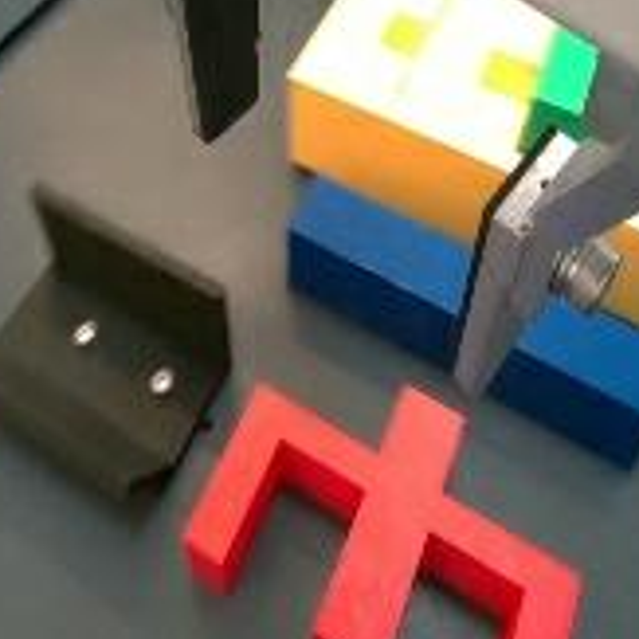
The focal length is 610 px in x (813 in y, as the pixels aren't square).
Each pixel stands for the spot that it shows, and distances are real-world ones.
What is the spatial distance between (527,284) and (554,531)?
20.6 cm

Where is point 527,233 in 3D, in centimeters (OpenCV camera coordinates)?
(3.8, -1.2, 11.4)

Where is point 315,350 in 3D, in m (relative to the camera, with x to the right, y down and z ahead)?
(-0.002, 0.013, 0.338)

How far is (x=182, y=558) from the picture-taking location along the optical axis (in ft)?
0.92

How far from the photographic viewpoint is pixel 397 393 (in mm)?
327

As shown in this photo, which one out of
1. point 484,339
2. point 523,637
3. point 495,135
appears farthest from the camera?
point 495,135

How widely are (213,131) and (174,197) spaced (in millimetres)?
207

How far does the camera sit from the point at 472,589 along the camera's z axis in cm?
27.1

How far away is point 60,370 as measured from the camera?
31.9cm

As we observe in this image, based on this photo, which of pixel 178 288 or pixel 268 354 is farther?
pixel 268 354

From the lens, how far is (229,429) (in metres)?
0.31

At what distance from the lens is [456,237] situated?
0.38 meters

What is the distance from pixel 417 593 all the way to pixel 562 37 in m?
0.24

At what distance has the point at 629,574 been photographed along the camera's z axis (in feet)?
0.94

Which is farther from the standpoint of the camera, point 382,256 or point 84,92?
point 84,92

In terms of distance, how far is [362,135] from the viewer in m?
0.37

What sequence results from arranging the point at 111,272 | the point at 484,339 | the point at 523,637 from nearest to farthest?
the point at 484,339, the point at 523,637, the point at 111,272

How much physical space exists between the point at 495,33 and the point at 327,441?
242 millimetres

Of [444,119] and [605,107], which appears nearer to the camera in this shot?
[605,107]

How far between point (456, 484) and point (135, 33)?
349 mm

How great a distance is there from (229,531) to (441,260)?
152 mm

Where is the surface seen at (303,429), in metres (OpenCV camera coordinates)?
(-0.007, 0.038, 0.281)

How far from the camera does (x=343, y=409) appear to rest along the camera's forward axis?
32.1cm
